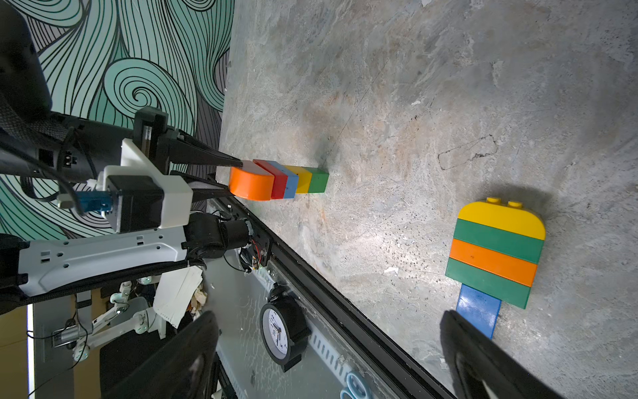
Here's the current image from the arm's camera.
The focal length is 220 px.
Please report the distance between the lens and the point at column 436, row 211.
Roughly 26.4 centimeters.

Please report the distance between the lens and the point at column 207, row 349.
Roughly 9.0 centimeters.

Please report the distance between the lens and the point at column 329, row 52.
Roughly 37.2 centimeters.

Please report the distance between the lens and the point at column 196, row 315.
Roughly 81.3 centimeters.

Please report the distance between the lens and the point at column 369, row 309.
Roughly 33.2 centimeters.

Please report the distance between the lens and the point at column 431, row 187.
Roughly 26.8 centimeters.

